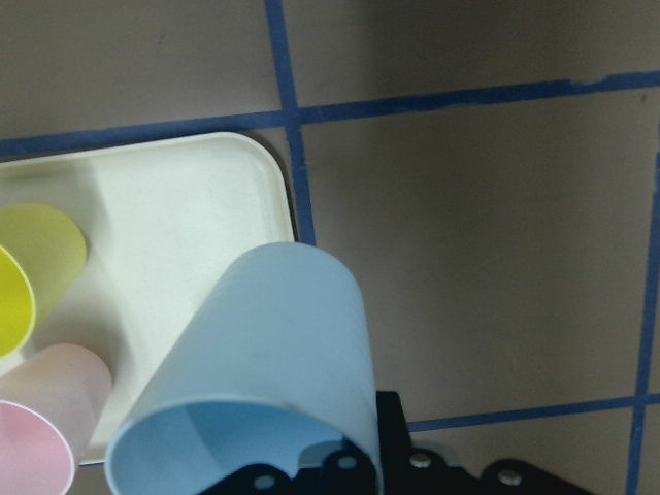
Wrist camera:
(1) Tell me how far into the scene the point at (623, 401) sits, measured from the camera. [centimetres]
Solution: 37.2
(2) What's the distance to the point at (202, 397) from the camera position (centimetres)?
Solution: 10.7
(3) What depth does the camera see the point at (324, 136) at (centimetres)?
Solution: 30.2
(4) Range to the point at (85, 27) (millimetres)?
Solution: 277
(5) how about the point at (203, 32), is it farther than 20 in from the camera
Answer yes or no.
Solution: No.
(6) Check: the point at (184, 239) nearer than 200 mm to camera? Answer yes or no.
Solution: No.
